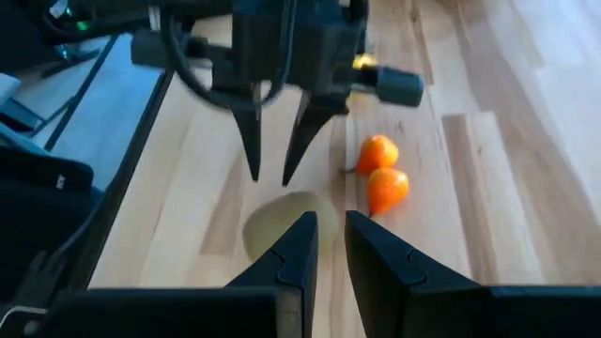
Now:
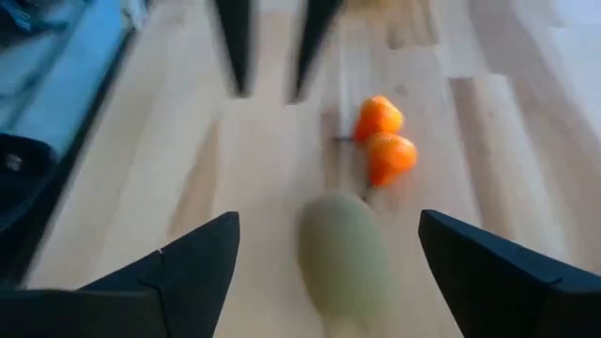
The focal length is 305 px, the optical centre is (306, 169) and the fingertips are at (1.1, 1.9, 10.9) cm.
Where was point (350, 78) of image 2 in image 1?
[355, 117]
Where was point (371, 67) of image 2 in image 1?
[374, 106]
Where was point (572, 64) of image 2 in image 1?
[554, 103]
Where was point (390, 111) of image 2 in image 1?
[387, 149]
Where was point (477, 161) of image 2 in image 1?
[465, 192]
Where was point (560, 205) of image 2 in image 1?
[539, 233]
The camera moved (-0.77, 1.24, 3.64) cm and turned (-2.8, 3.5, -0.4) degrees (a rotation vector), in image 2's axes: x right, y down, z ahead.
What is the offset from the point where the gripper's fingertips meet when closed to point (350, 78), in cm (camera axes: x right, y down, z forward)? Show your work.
Same point in image 1: (355, 117)
Lens distortion: small
Without the rotation = (355, 117) rotated by (2.8, -3.5, 0.4) degrees = (337, 102)
Shift in y = 102 - 78 = 24 px
Pixels from centre = 102 - 169 = -67 px
Depth = (focal length * move down - pixels from centre * move ahead) / shift = (305 * 1.24 - (-67) * 3.64) / 24 = (378.2 - (-243.88)) / 24 = 622.08 / 24 = 25.9 cm
Right of the camera = (x - centre x) * depth / focal length = (350 - 306) * 25.9 / 305 = 3.7 cm
Down from the camera = (y - centre y) * depth / focal length = (78 - 169) * 25.9 / 305 = -7.7 cm
Offset = (right, down, depth) - fingertips = (3.7, -7.7, 25.9) - (1.1, 1.9, 10.9) = (2.6, -9.6, 15.0) cm
Between the fingers? no
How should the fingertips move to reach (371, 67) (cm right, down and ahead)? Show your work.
Same point in image 1: (374, 106)
Lens distortion: small
Without the rotation = (374, 106) rotated by (2.8, -3.5, 0.4) degrees = (356, 92)
Shift in y = 92 - 67 = 25 px
Pixels from centre = 92 - 169 = -77 px
Depth = (focal length * move down - pixels from centre * move ahead) / shift = (305 * 1.24 - (-77) * 3.64) / 25 = (378.2 - (-280.28)) / 25 = 658.48 / 25 = 26.3 cm
Right of the camera = (x - centre x) * depth / focal length = (371 - 306) * 26.3 / 305 = 5.6 cm
Down from the camera = (y - centre y) * depth / focal length = (67 - 169) * 26.3 / 305 = -8.8 cm
Offset = (right, down, depth) - fingertips = (5.6, -8.8, 26.3) - (1.1, 1.9, 10.9) = (4.5, -10.7, 15.4) cm
Between the fingers? no
